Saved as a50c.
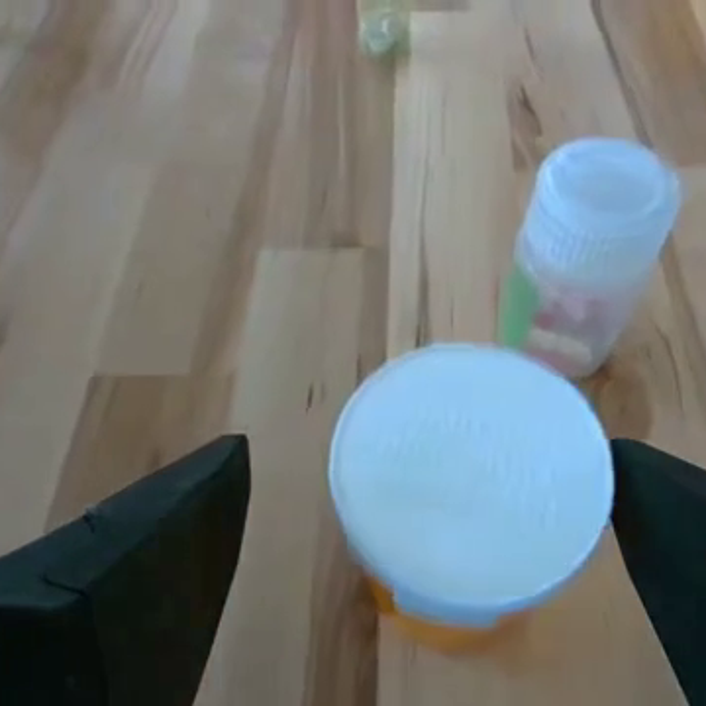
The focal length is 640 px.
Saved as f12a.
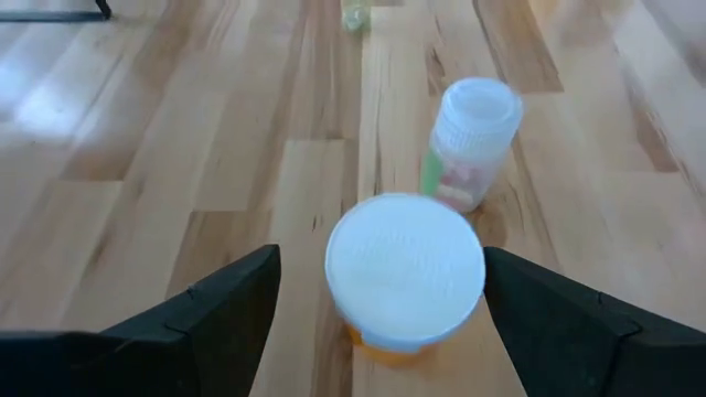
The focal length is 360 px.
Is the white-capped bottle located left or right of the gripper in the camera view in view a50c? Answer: Right.
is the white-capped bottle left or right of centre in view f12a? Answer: Right.
